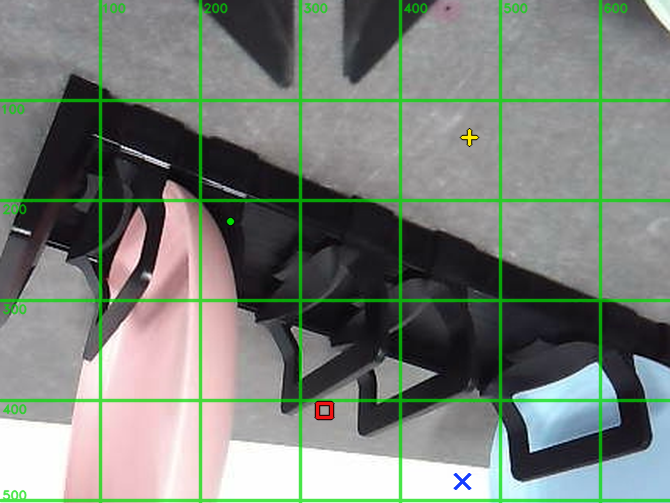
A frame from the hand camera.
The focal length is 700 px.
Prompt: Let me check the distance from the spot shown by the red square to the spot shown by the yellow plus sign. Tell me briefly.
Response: Looks like 0.363 m.

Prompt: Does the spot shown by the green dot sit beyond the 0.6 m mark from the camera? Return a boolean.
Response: false

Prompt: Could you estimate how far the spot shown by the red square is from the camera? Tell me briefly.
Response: About 0.610 m from the camera.

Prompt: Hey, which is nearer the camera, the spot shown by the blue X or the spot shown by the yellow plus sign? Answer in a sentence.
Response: The nearer one is the spot shown by the yellow plus sign.

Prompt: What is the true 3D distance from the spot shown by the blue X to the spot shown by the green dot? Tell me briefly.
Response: About 0.474 m, straight-line.

